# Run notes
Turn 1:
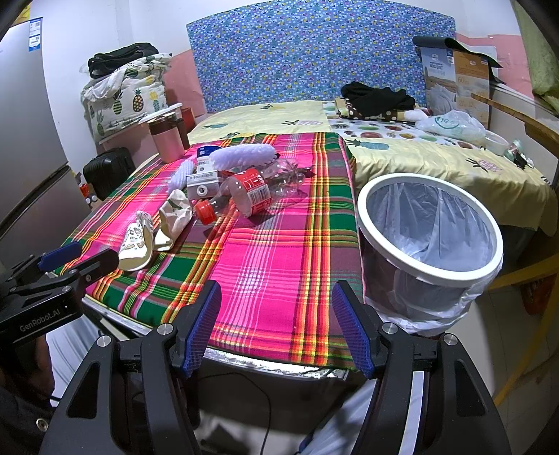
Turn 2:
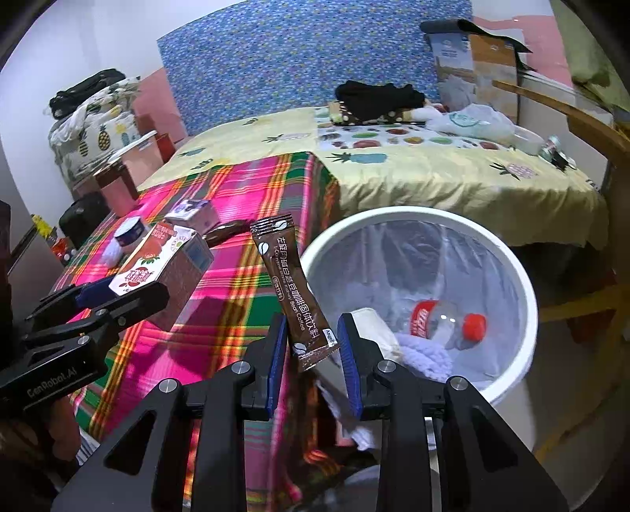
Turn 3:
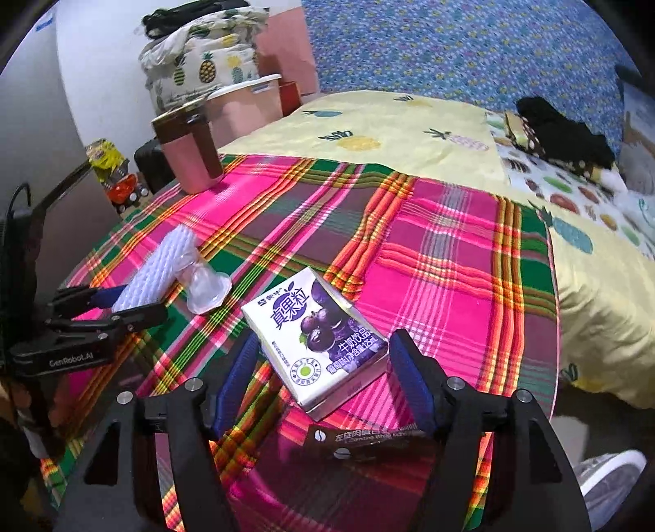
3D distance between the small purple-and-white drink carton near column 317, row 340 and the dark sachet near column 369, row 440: 2.4in
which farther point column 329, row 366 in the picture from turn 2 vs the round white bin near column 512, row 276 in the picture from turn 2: The round white bin near column 512, row 276 in the picture from turn 2
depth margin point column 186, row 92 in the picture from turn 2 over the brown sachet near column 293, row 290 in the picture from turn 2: 39.2in
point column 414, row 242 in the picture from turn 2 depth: 11.6in
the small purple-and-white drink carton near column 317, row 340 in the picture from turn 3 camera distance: 4.7in
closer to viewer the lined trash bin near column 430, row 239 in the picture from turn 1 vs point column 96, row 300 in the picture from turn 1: Point column 96, row 300 in the picture from turn 1
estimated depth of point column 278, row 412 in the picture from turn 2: 5.8in
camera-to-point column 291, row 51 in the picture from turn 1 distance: 44.0in
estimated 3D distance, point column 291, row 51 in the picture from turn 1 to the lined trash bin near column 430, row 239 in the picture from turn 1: 55.7in
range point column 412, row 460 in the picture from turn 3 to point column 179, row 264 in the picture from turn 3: 8.0in
